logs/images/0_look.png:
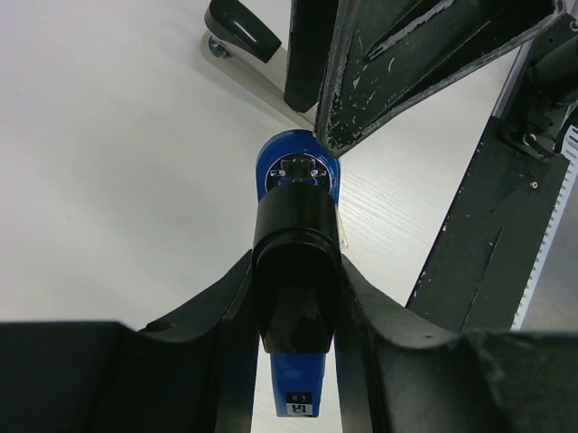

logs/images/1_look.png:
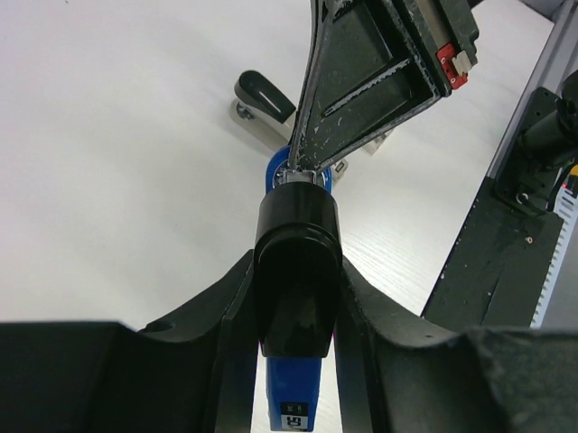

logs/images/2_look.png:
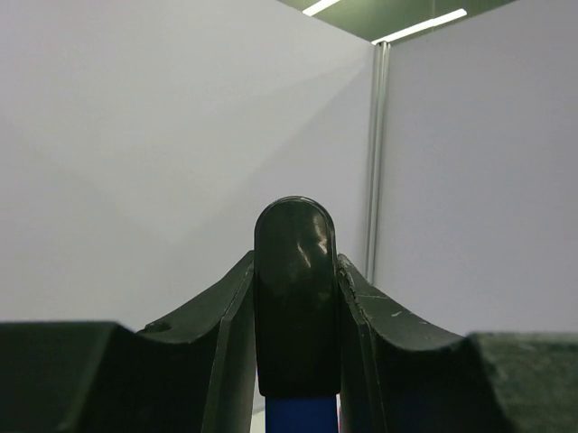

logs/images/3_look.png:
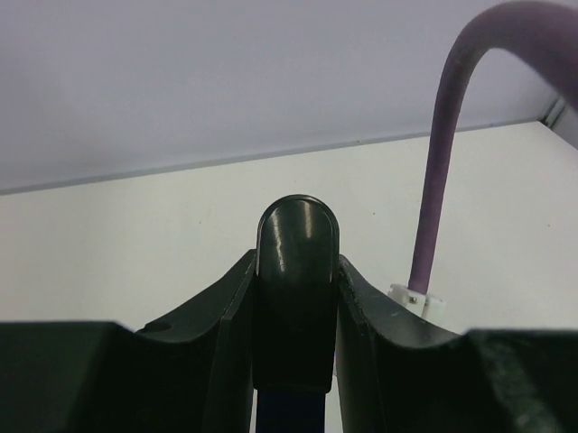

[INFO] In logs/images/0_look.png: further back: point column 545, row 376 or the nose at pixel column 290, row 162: the nose at pixel column 290, row 162
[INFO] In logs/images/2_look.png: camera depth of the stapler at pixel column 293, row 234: 10.6 cm
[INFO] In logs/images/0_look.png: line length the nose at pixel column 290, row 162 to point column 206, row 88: 23.3 cm
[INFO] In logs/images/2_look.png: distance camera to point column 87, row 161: 55.5 cm
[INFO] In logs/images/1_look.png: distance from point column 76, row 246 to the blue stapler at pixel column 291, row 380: 28.8 cm
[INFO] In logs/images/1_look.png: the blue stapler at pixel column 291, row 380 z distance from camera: 14.8 cm
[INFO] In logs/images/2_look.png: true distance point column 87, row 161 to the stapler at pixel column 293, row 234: 56.4 cm
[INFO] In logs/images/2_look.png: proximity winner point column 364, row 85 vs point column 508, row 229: point column 508, row 229
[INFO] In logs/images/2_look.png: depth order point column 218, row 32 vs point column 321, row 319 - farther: point column 218, row 32
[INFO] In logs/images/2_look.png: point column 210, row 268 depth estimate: 72.3 cm
